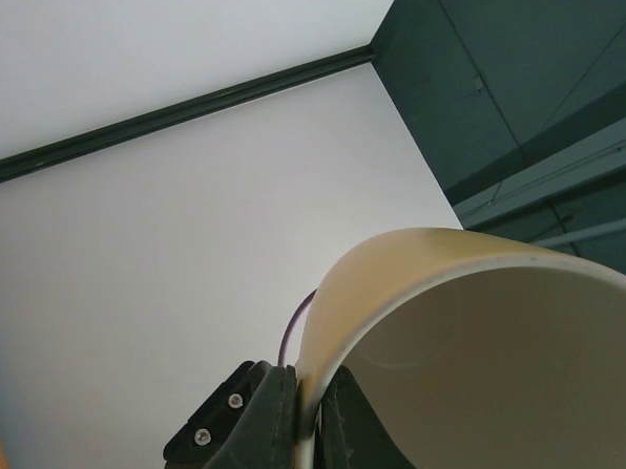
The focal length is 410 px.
Of pixel (62, 341) and pixel (597, 151), which sits deeper in the scene? Return JSON. -> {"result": "pixel (597, 151)"}
Which is further off, pixel (488, 97) or pixel (558, 431)? Return JSON. -> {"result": "pixel (488, 97)"}
What's the range from the camera to pixel (455, 155), in m? Return JSON. -> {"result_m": 3.07}
Which is the more faraway one, pixel (41, 272) or pixel (612, 127)? Return JSON. -> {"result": "pixel (612, 127)"}
how far is pixel (62, 341) from pixel (597, 151) in real life
I need it in m. Return JSON. -> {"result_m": 2.49}
Pixel (455, 155) from pixel (41, 272), distance, in m? Return JSON. -> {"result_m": 2.88}
